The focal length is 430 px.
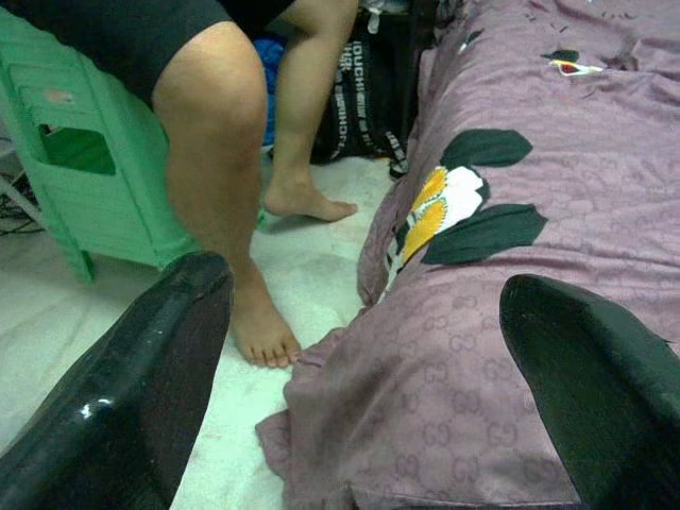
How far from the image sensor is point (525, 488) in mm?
196

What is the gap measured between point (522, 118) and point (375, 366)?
38.3 centimetres

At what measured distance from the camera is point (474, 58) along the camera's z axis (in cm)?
71.8

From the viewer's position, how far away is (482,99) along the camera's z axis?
0.581 m

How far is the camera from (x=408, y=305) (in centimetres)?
30.4

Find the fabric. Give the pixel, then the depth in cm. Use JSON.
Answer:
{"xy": [457, 392], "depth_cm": 23.2}

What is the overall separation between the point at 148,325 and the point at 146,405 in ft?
0.040

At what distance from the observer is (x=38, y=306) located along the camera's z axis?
0.901m

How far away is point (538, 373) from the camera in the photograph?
0.090 metres

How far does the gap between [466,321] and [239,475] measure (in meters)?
0.523

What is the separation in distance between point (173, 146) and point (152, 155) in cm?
22.3

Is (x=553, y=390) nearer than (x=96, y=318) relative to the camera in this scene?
Yes

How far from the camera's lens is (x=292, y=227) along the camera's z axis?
1058 mm

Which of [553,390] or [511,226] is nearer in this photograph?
[553,390]

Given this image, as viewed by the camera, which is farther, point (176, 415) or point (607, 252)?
point (607, 252)

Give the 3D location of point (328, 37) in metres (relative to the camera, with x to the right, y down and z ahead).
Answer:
(-0.023, -0.389, 0.782)

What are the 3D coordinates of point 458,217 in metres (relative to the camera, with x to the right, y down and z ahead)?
(0.105, -0.032, 0.387)

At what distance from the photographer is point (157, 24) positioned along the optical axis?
0.440 metres
